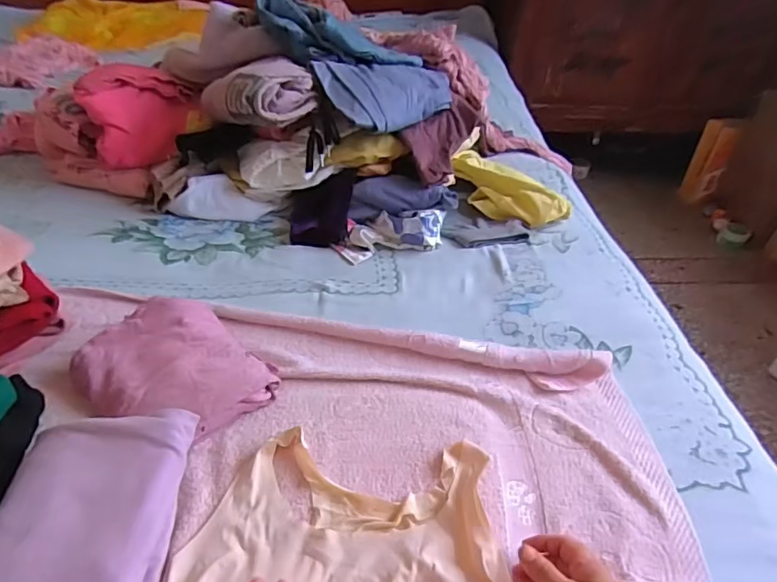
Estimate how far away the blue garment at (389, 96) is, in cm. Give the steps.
Edge pixels: (315, 80), (451, 89)
True size ≈ 25.4 cm
Apparent size = sqrt((451 - 315)^2 + (89 - 80)^2) = 136 px
Focal length ≈ 510 px
Distance from the camera = focal length * true size / apparent size = 510 * 25.4 / 136 = 95.2 cm
